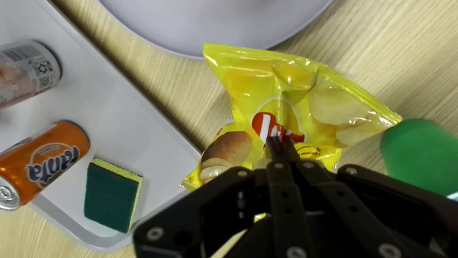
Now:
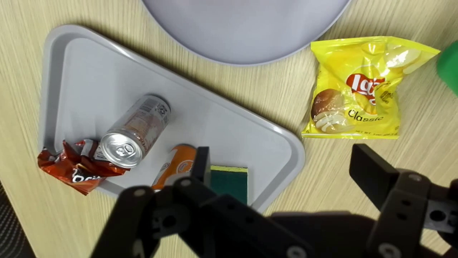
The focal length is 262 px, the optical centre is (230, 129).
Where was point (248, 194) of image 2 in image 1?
[134, 208]
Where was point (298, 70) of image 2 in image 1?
hidden
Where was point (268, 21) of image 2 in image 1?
[210, 4]
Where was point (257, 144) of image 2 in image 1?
[161, 154]
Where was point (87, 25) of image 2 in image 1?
out of view
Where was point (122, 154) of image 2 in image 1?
out of view
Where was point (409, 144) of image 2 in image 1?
hidden
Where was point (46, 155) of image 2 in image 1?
out of view
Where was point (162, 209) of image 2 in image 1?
on the gripper
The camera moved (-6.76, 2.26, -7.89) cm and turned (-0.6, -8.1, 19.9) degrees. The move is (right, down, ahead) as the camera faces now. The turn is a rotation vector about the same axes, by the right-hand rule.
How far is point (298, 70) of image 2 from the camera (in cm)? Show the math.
Same point in image 1: hidden, so can't triangulate
Depth by eye: about 34.4 cm
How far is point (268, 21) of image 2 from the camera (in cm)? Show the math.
Same point in image 1: (210, 4)
Lens distortion: small
Without the rotation = (210, 4) rotated by (0.6, 8.1, -19.9) degrees = (205, 10)
Disparity in x = 205 - 268 = -63 px
Pixels from centre = 205 - 230 = -25 px
Depth = (focal length * move right - pixels from centre * move ahead) / disparity = (262 * (-6.76) - (-25) * (-7.89)) / (-63) = (-1771.12 - 197.25) / (-63) = -1968.37 / (-63) = 31.2 cm
